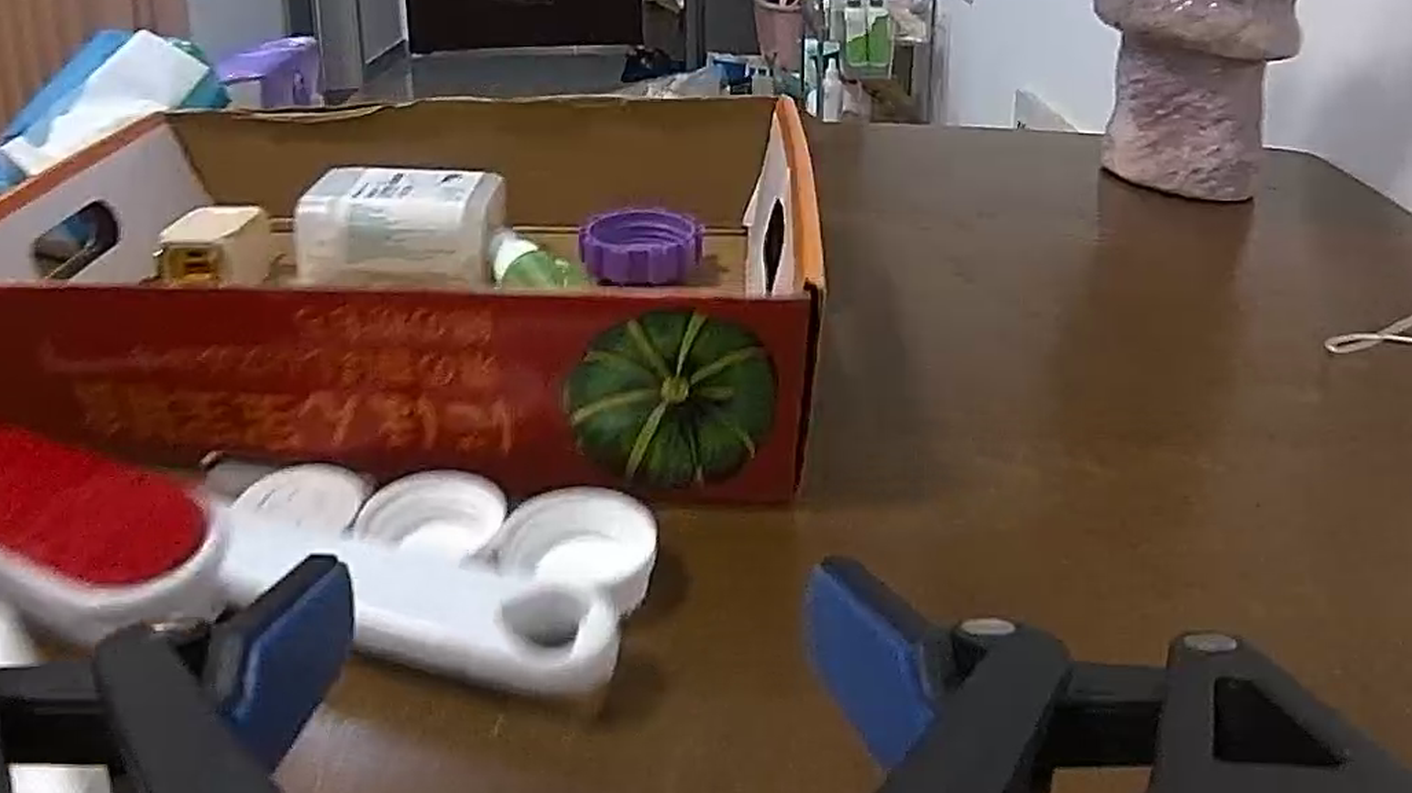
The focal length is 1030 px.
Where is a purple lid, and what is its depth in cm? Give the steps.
Position in the image: (645, 246)
Edge pixels: (576, 247), (703, 247)
Size in the image = 703 - 576 = 127 px
Real size: about 5.4 cm
Depth = focal length * real size / size in the image = 1030 * 5.4 / 127 = 43.8 cm
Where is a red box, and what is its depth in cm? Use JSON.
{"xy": [360, 401], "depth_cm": 29.9}
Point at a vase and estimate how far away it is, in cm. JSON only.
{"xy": [1199, 3], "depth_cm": 48.4}
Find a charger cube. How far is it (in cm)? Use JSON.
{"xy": [212, 246], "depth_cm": 43.3}
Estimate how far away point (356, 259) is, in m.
0.432
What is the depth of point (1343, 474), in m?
0.286
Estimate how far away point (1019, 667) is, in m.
0.083
